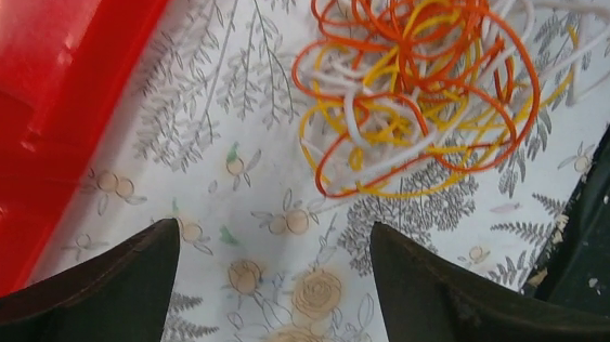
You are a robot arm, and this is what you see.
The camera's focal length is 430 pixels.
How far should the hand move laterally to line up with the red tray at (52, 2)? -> left: 9.0 centimetres
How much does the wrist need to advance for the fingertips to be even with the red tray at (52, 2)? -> 8.1 centimetres
